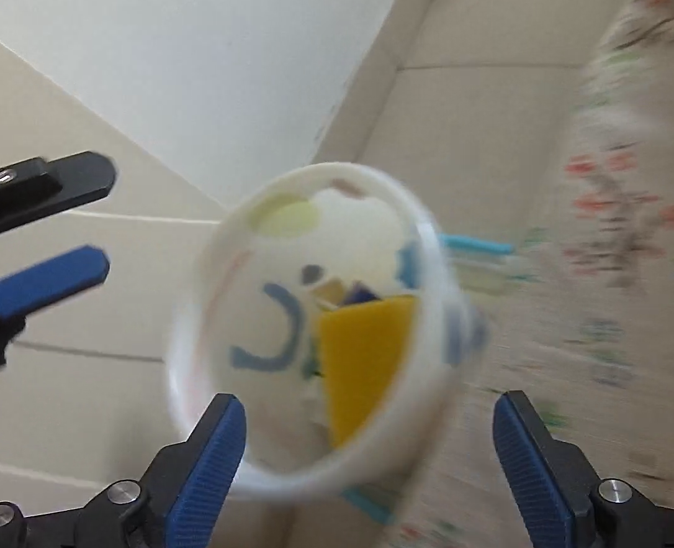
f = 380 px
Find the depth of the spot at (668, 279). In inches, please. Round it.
5
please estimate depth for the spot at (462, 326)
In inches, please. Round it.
8
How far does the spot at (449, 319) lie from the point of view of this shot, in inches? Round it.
8
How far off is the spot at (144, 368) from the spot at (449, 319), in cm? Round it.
29
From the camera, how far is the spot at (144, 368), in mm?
343
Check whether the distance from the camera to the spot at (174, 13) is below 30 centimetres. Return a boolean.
False
